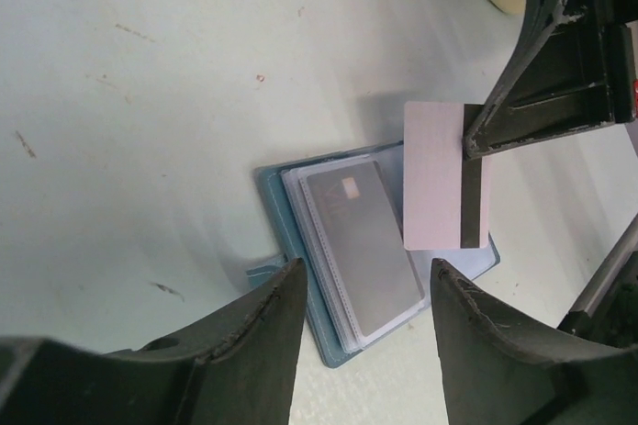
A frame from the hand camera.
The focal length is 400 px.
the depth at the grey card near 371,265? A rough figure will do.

21 cm, roughly.

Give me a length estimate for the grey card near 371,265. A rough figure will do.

9 cm end to end.

